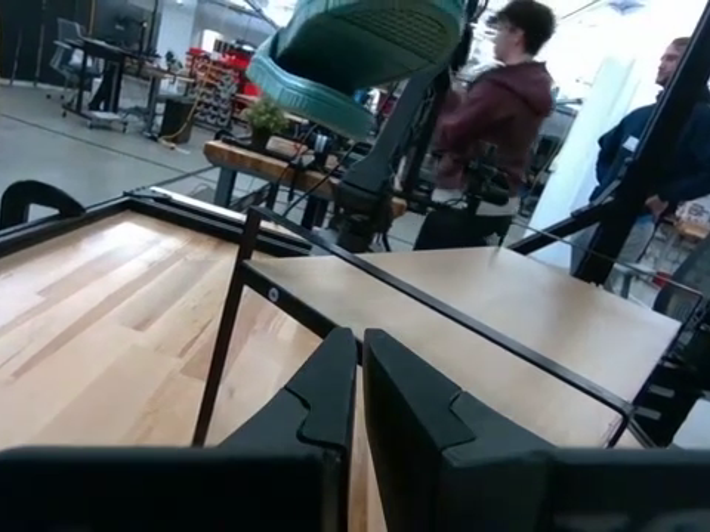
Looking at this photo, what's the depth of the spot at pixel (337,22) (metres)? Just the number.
0.367
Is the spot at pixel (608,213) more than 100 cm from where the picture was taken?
No
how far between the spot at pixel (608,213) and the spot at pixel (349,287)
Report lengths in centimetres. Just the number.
56.2
